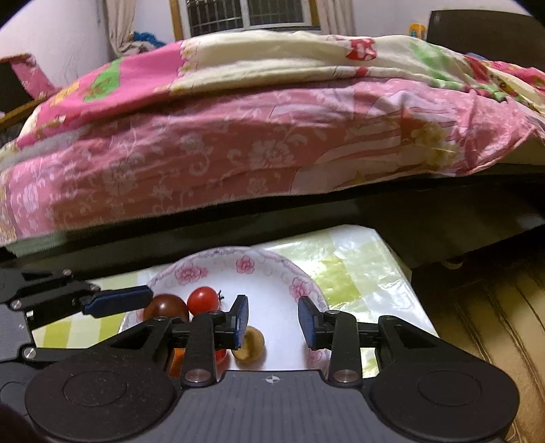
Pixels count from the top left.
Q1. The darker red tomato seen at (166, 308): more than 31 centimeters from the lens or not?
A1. no

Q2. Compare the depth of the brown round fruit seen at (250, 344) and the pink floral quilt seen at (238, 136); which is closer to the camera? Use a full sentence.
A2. The brown round fruit seen at (250, 344) and the pink floral quilt seen at (238, 136) differ in depth, and the closer of them is the brown round fruit.

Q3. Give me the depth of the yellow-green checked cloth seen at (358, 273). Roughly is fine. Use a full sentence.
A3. The photo places the yellow-green checked cloth seen at (358, 273) at a depth of 24 centimeters.

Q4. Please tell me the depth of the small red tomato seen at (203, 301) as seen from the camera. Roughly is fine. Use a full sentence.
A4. The scene depth at the small red tomato seen at (203, 301) is 21 centimeters.

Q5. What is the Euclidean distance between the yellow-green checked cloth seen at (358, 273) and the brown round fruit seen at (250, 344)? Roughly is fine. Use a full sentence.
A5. The Euclidean distance from the yellow-green checked cloth seen at (358, 273) to the brown round fruit seen at (250, 344) measures 12 centimeters.

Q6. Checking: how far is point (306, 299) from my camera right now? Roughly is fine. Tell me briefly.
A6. Looking through the camera, point (306, 299) is about 13 centimeters away.

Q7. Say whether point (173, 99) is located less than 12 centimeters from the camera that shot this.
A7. no

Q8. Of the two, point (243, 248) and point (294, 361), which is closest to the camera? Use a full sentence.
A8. Of point (243, 248) and point (294, 361), the lower depth value goes to point (294, 361).

